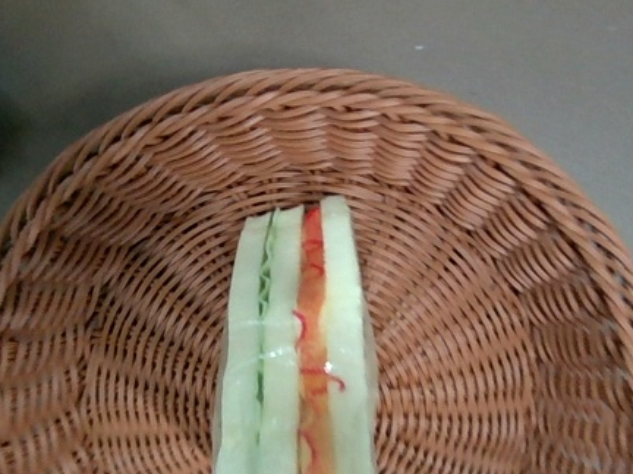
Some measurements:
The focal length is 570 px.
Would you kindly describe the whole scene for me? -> A round, brown woven basket sits on a plain greyish surface and fills most of the view. Inside it is what looks like a sandwich in clear wrapping, with pale layers and green and orange-red fillings.
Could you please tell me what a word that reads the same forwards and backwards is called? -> A palindrome.
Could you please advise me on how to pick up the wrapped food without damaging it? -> Grip it gently, without squeezing.
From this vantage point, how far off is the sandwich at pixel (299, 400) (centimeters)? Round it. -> 19 cm
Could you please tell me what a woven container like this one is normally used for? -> It is normally used for holding or carrying things such as food or small household items.
